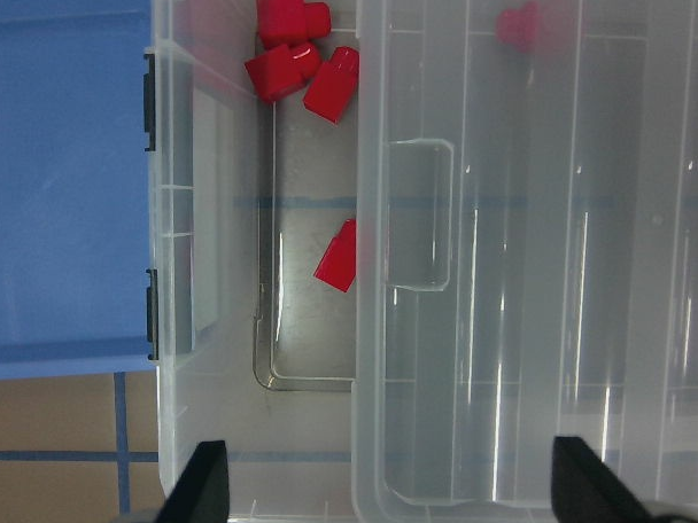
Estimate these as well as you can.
Input: Is the spot at (16, 12) out past 22 centimeters from the camera? Format: JSON
Output: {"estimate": true}
Input: the depth at the spot at (557, 471), in cm? Format: JSON
Output: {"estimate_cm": 14.3}
Input: What's the distance from my viewpoint to the spot at (0, 427), in cm? Format: JSON
Output: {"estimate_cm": 48.2}
Input: What's the depth to the spot at (92, 350), in cm? Format: JSON
Output: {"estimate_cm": 46.2}
Input: Estimate the distance between the camera and the spot at (5, 109). In cm, please. Format: JSON
Output: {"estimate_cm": 44.9}
Input: How far is the spot at (85, 510) from where the picture was taken, in cm? Format: JSON
Output: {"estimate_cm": 49.2}
Input: what is distance of the spot at (108, 385) to the camera
In cm, please. Format: JSON
Output: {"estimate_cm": 47.6}
